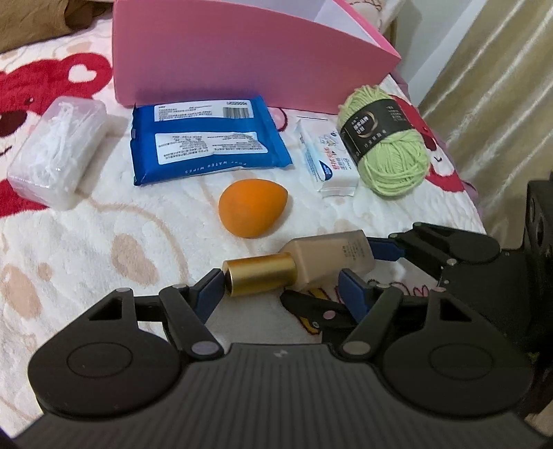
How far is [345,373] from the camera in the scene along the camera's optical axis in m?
0.05

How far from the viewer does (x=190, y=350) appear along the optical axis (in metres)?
0.06

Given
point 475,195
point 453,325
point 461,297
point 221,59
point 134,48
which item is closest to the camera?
point 453,325

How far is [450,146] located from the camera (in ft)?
2.08

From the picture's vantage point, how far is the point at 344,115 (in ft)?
0.85

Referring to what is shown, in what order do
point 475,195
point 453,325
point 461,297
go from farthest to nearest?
point 475,195 > point 461,297 > point 453,325

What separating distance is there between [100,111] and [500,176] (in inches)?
32.56

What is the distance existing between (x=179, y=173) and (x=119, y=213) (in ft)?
0.18

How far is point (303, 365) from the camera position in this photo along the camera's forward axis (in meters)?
0.06

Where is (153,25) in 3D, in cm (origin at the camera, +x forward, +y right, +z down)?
(12.9, -8.9, -13.3)

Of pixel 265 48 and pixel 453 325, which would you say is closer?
pixel 453 325

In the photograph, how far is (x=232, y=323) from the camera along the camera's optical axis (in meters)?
0.15

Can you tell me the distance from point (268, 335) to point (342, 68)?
0.25 m

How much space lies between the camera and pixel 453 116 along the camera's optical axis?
580 millimetres

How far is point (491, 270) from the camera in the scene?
0.396ft

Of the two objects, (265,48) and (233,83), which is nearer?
(265,48)

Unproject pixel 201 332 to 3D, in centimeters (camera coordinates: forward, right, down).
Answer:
(6.8, -2.3, 3.5)

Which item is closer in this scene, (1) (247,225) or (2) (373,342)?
(2) (373,342)

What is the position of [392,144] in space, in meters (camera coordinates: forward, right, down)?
(0.222, 0.107, -0.066)

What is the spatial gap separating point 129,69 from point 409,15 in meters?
0.83

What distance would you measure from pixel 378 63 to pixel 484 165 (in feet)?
1.86

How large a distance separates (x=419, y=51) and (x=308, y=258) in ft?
3.08

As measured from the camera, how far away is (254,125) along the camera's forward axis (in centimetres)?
22.2
